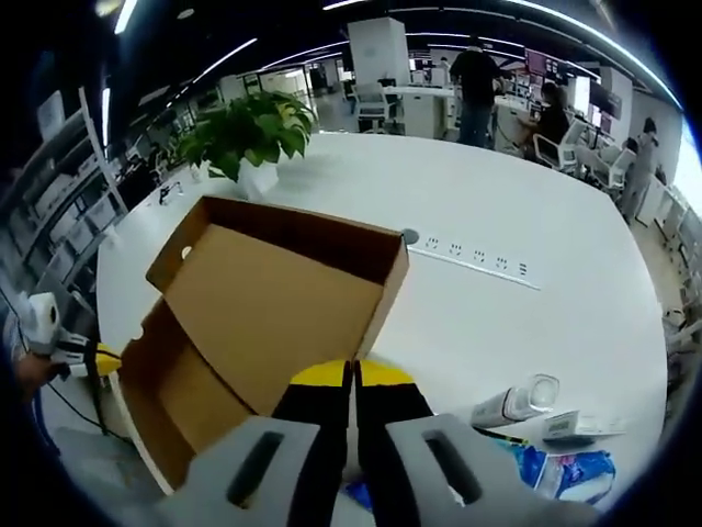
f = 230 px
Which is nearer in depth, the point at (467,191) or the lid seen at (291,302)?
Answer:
the lid seen at (291,302)
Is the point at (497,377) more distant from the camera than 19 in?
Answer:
no
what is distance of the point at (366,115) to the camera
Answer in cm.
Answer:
279.1 cm
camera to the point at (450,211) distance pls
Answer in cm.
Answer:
43.3 cm
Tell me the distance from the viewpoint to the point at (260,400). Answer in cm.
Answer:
13.9 cm
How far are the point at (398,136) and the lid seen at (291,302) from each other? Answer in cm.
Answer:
84.5 cm
